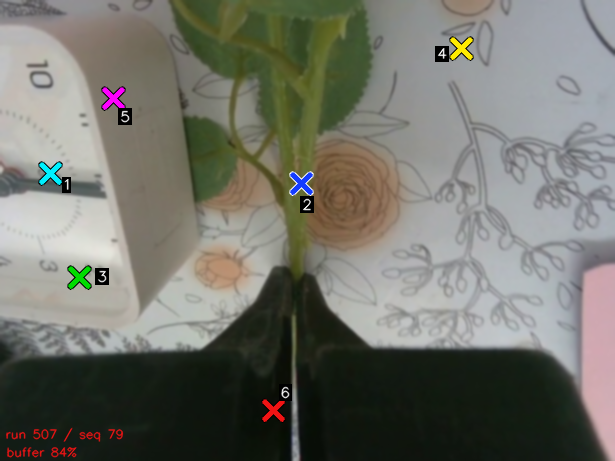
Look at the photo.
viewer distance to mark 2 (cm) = 13.0
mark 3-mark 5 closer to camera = mark 5
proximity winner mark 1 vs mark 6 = mark 6
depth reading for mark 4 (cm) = 10.9
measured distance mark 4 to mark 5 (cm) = 8.8
